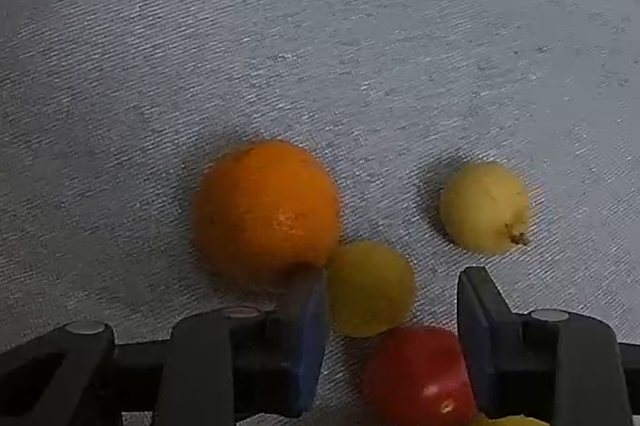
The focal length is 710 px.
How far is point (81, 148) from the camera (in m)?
0.18
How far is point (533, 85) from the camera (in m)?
0.24
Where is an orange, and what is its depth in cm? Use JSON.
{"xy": [265, 204], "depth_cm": 17.2}
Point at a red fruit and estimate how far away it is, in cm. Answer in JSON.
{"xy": [417, 387], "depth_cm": 16.4}
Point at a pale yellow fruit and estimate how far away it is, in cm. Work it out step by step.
Location: (486, 204)
Opposite edges: (439, 208), (529, 208)
Span in the image = 529 - 439 = 90 px
Real span ≈ 2.6 cm
Distance from the camera = focal length * real span / span in the image = 710 * 2.6 / 90 = 20.5 cm
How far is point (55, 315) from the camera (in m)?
0.16
